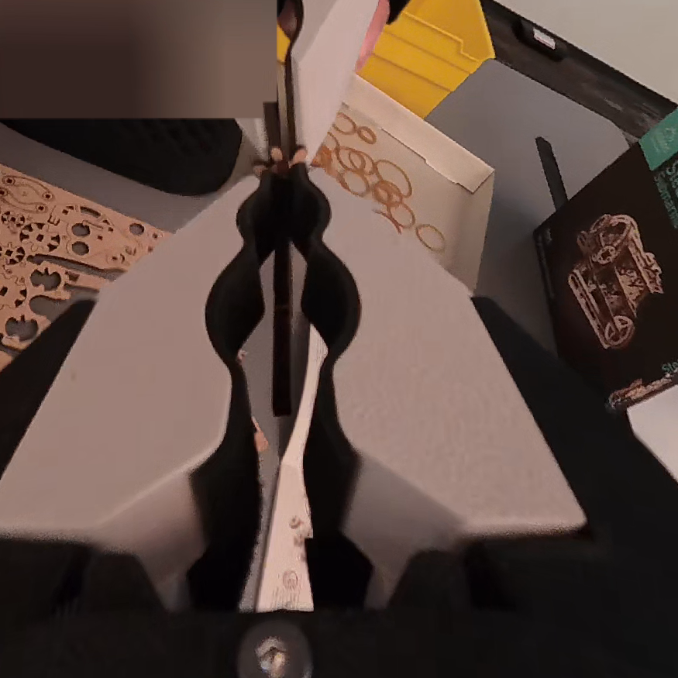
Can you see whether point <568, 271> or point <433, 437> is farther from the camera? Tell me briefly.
Measured from the camera, the farther of point <568, 271> and point <433, 437> is point <568, 271>.

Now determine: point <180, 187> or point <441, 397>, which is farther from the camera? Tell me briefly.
Of the pair point <180, 187> and point <441, 397>, the one farther out is point <180, 187>.

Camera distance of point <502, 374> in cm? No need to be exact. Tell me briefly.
The estimated depth of point <502, 374> from the camera is 9 cm.

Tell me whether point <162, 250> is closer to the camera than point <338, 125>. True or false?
True.

